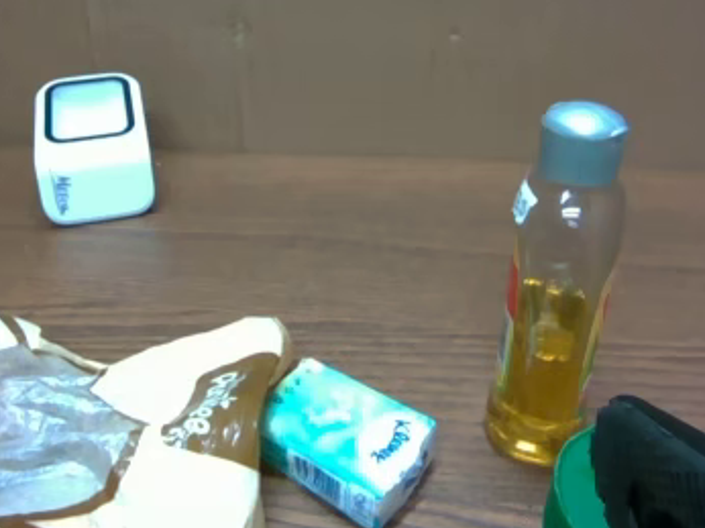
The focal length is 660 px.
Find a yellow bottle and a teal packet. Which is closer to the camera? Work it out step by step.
Yellow bottle: at (567, 210), depth: about 26.0 cm
Teal packet: at (347, 439), depth: about 29.4 cm
Compare the depths: 26.0 < 29.4
Closer to the camera: yellow bottle
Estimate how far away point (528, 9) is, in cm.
54.4
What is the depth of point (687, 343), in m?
0.375
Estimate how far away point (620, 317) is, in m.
0.399
